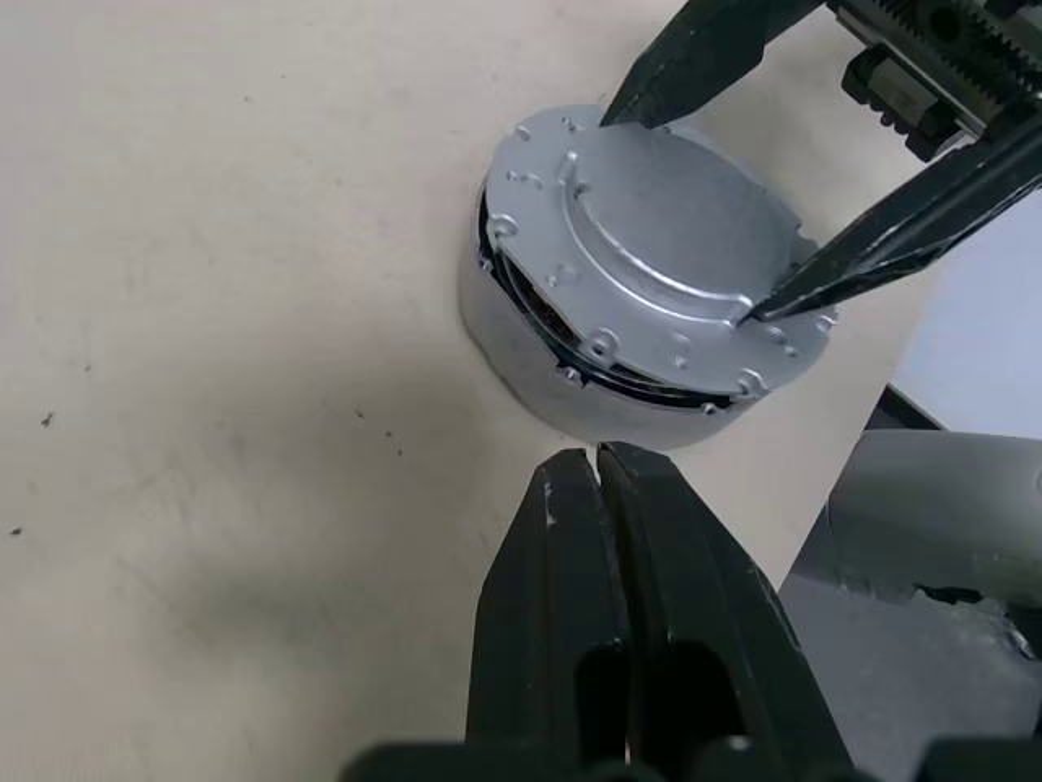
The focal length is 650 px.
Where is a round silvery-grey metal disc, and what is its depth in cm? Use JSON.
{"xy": [642, 235], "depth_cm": 14.3}
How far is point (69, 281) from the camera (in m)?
0.14
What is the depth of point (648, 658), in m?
0.06
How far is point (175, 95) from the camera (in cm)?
16.7
